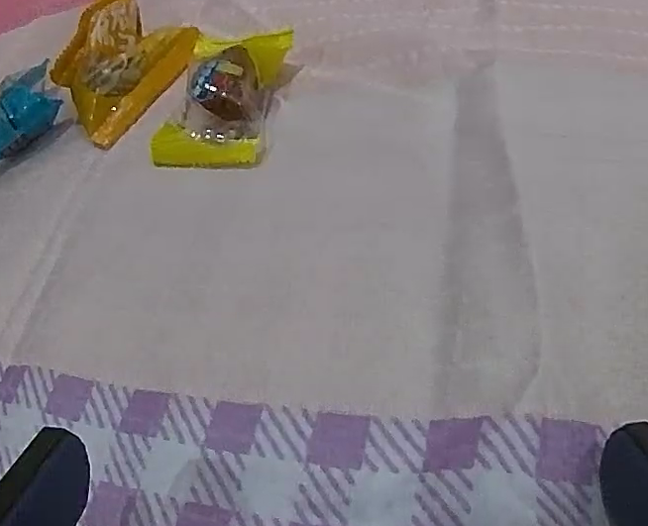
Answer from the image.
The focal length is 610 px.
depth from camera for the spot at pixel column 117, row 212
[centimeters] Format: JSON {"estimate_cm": 19.6}
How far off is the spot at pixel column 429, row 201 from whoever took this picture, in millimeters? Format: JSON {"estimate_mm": 165}
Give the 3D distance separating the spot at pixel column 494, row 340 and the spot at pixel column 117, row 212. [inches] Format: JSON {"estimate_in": 5.1}
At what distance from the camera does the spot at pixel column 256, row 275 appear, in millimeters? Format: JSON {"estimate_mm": 164}
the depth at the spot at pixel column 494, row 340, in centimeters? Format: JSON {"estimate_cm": 13.3}
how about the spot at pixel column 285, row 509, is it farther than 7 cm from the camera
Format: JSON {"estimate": true}
